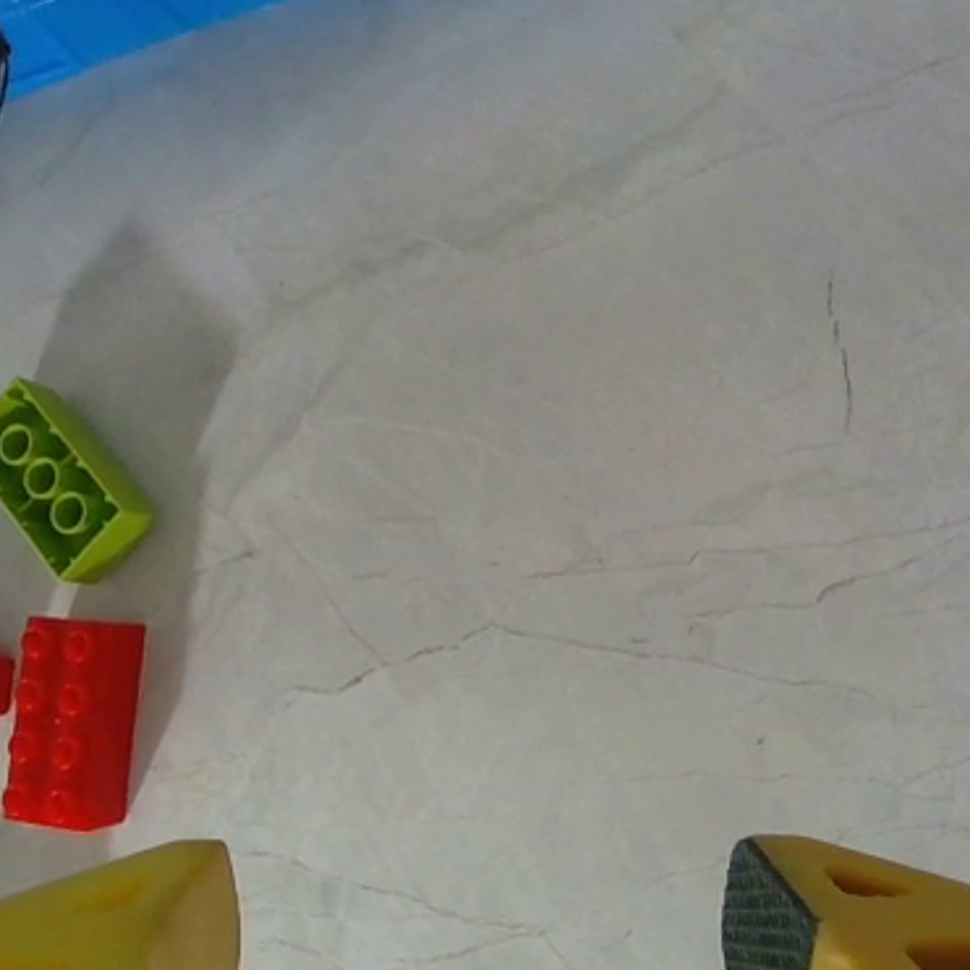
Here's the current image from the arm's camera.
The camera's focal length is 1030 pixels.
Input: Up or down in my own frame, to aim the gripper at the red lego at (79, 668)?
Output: Down.
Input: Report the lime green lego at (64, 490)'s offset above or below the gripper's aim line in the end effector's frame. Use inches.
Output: 2.6in down.
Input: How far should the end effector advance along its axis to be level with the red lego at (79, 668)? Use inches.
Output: 7.5in.
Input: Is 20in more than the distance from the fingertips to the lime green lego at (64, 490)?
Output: Yes.
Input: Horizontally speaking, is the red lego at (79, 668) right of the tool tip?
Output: No.
